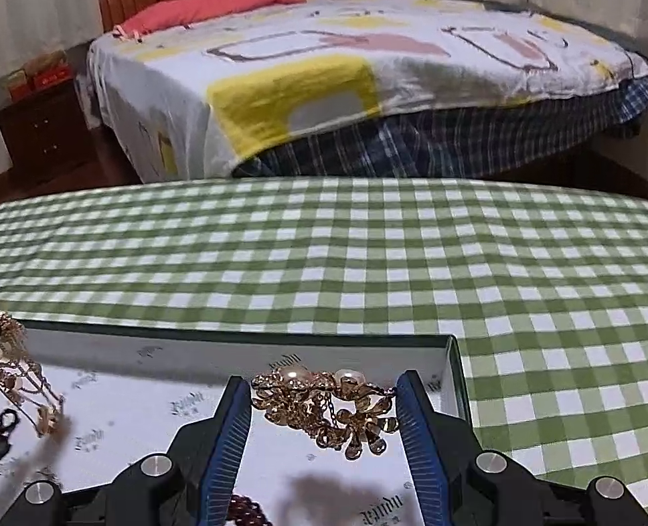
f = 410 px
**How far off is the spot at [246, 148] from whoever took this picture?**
Along the camera's viewing axis, the spot at [246, 148] is 16.7 inches out.

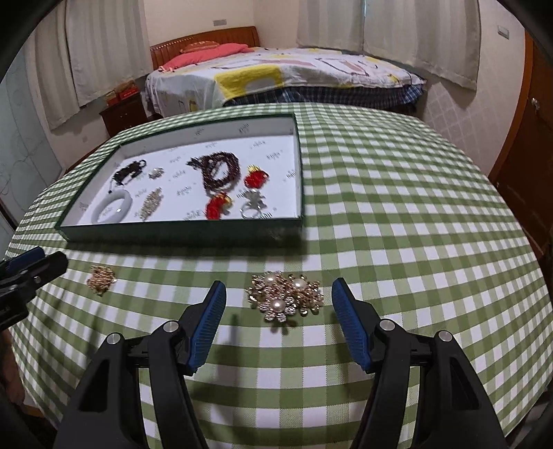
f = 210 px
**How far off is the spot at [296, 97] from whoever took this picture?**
Along the camera's viewing axis, the spot at [296, 97] is 23.5 inches out.

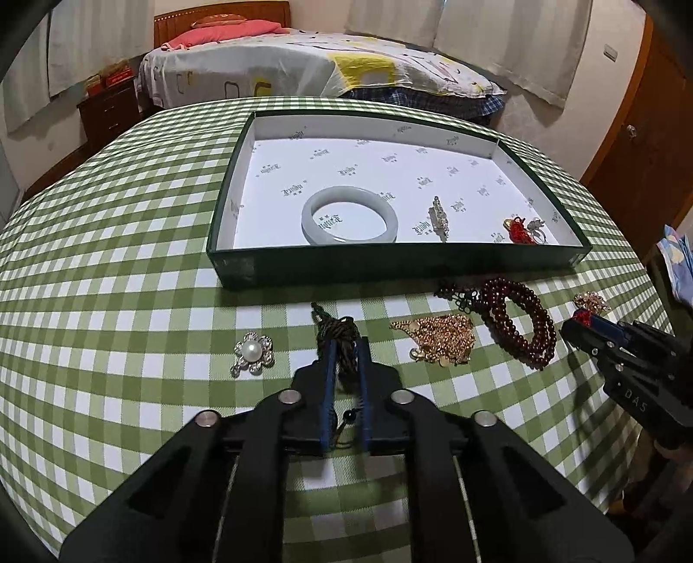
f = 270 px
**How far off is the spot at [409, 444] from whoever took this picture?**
Along the camera's viewing axis, the spot at [409, 444] is 2.4 inches out.

